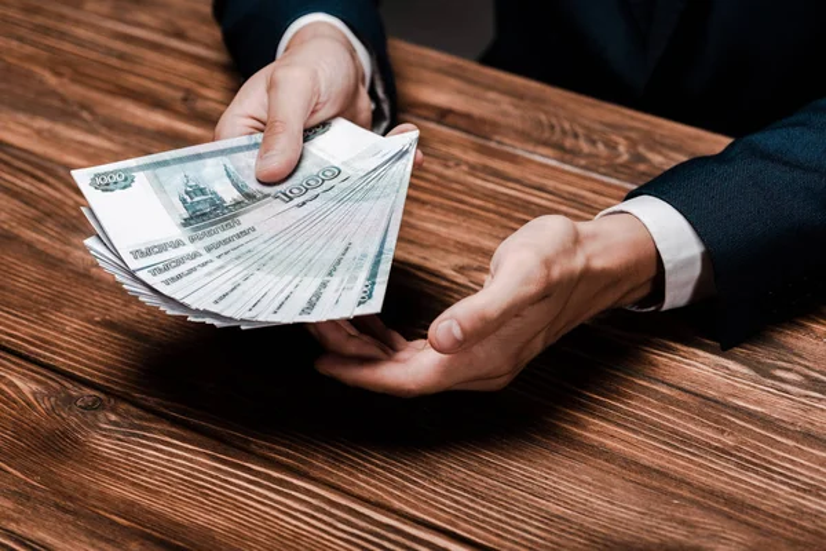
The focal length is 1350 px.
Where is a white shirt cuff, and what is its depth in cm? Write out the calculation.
Position in the image: (673, 251)
Edges: (640, 196), (701, 298)
Apparent size = sqrt((701 - 640)^2 + (298 - 196)^2) = 119 px
True size ≈ 6.5 cm
Distance = focal length * true size / apparent size = 1350 * 6.5 / 119 = 73.7 cm
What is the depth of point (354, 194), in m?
0.749
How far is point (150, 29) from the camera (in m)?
0.995
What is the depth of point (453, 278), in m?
0.773
